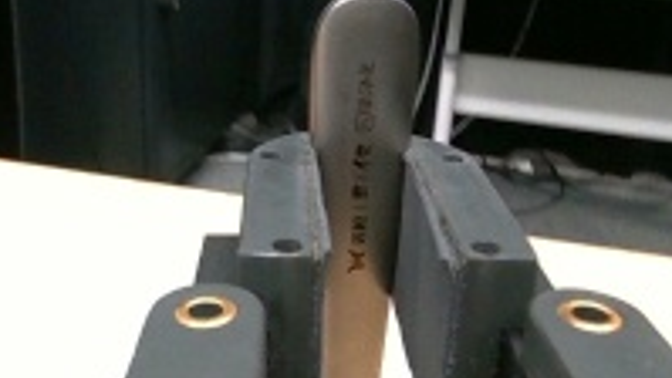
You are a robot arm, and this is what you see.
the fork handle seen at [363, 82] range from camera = 9.6 cm
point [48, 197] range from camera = 48.9 cm
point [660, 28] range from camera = 176.5 cm
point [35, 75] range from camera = 138.9 cm
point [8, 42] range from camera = 131.5 cm
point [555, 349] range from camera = 6.7 cm
